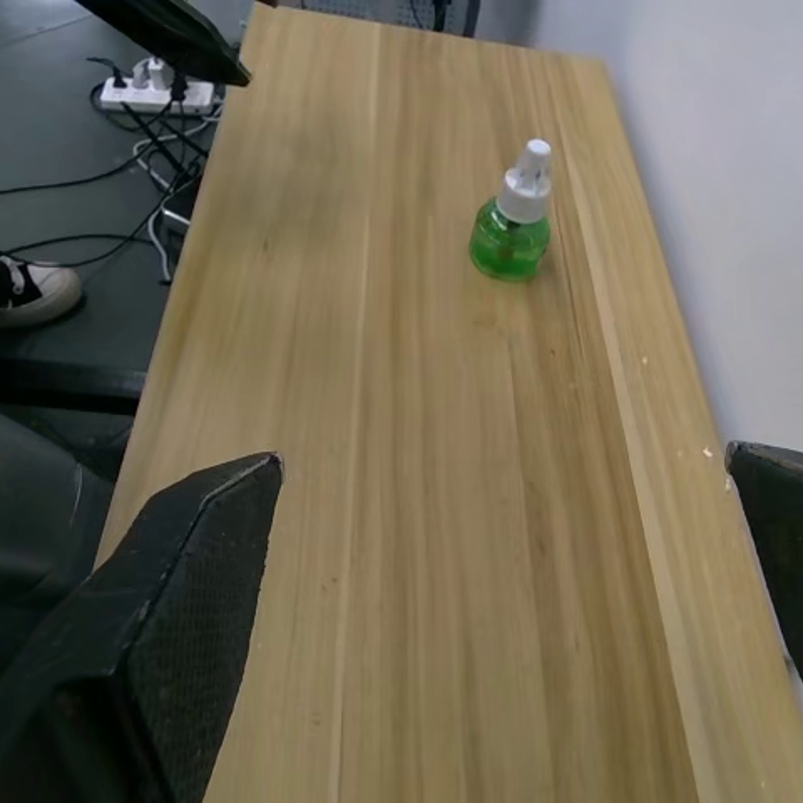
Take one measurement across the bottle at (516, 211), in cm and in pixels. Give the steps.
Real size: about 8.3 cm
Edge pixels: (501, 279), (533, 139)
Apparent size = sqrt((533 - 501)^2 + (279 - 139)^2) = 144 px
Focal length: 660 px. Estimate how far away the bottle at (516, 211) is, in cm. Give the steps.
Distance from the camera = focal length * real size / apparent size = 660 * 8.3 / 144 = 38.0 cm
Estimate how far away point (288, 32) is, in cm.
49.0
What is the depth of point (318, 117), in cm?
44.4
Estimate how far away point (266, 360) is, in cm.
33.3
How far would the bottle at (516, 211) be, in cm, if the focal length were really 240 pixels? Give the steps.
Distance from the camera = focal length * real size / apparent size = 240 * 8.3 / 144 = 13.8 cm
